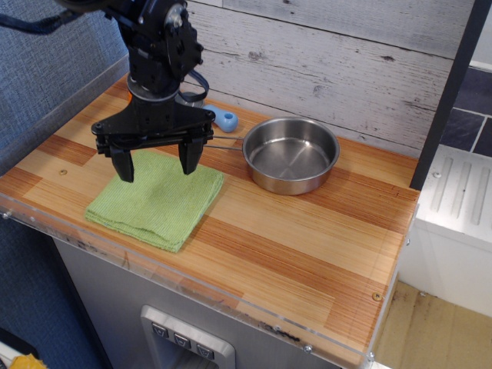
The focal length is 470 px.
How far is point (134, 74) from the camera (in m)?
0.344
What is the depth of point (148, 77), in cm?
33.9
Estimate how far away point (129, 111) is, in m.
0.394
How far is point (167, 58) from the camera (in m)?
0.328
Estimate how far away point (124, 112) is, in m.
0.393
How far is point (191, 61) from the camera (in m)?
0.345
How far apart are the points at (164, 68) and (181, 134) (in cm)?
8.8
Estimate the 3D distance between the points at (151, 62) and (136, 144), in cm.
9.5
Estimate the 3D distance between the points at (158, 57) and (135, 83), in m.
0.039
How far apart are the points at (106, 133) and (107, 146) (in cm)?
1.8
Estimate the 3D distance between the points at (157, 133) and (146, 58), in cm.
7.5
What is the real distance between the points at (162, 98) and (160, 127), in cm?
4.1
